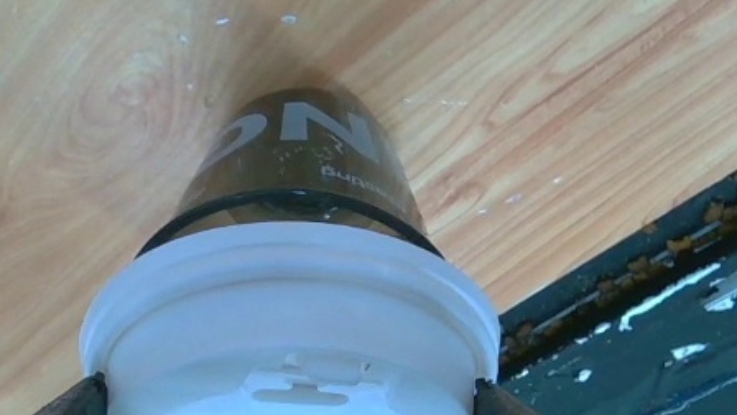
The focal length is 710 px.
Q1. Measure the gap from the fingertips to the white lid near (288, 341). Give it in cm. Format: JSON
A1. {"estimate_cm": 3.2}

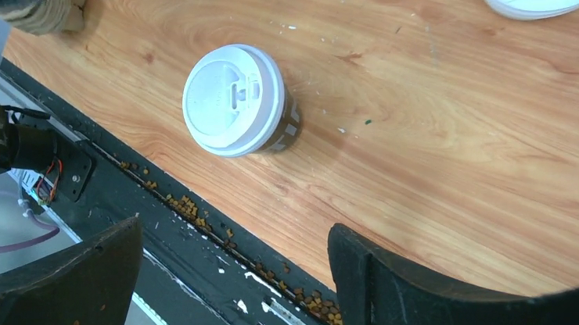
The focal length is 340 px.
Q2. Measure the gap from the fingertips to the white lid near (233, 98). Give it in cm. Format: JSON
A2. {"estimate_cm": 13.7}

